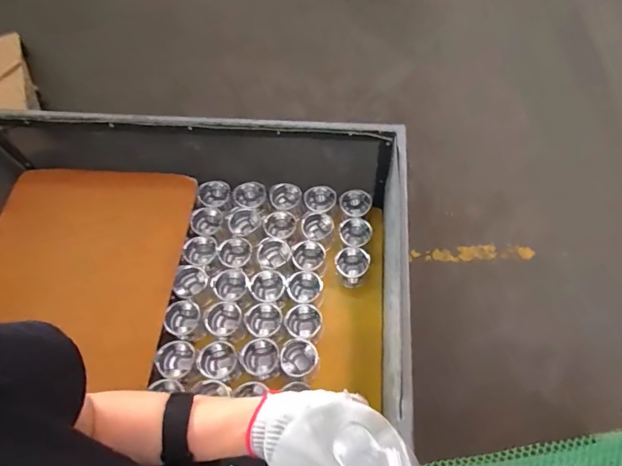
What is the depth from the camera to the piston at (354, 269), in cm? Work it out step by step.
Opposite edges: (352, 247), (352, 288)
Real size across the line of sight ≈ 11.2 cm
Size in pixels = 288 - 247 = 41 px
Focal length ≈ 400 px
Depth = focal length × real size / size in pixels = 400 × 11.2 / 41 = 109.3 cm
